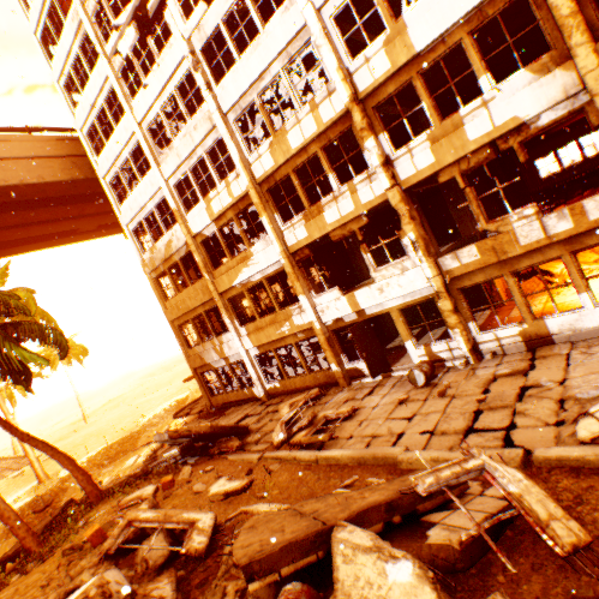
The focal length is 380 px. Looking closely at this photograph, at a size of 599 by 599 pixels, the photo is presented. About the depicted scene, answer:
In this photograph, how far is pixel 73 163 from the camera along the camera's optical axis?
23393 millimetres

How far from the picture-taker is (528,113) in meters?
9.51

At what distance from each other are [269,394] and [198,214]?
9.18m

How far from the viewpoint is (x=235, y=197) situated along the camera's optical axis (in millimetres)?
15779

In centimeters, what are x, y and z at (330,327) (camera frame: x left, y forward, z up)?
(-118, 1515, -109)

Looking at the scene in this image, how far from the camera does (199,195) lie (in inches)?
676

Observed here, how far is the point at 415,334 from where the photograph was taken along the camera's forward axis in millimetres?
17107

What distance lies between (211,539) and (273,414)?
26.9 feet

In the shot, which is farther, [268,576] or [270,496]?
[270,496]

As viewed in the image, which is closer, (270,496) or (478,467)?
(478,467)

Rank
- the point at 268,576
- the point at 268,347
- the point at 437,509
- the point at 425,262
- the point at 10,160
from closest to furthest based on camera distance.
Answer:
the point at 268,576 < the point at 437,509 < the point at 425,262 < the point at 268,347 < the point at 10,160

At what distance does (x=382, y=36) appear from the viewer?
10900mm

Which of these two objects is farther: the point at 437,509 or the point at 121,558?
the point at 121,558

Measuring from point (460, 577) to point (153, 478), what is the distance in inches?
446

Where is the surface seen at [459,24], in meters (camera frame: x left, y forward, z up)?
(-3.96, 9.83, 6.87)

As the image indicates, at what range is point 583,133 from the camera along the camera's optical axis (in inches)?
1118

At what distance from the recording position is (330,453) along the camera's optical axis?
32.5 feet

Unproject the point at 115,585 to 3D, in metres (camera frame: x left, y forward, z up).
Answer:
(2.61, 5.30, -4.04)

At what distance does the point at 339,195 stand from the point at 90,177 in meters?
19.0

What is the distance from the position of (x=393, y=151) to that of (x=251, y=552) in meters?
10.9

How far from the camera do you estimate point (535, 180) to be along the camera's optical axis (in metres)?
30.4

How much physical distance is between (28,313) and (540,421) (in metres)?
17.3

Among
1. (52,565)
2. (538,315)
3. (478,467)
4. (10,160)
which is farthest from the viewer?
(10,160)
